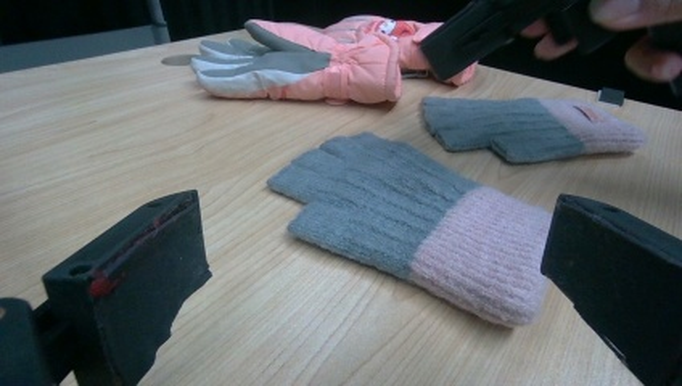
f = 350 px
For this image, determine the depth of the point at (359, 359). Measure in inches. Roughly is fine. roughly 5 inches
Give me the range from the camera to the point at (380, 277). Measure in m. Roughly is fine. roughly 0.16 metres
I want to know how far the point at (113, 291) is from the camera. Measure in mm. roughly 60 millimetres
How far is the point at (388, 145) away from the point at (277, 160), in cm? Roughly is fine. roughly 8 centimetres
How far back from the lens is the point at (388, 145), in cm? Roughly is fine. roughly 25 centimetres
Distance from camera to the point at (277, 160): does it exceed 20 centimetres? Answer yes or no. yes
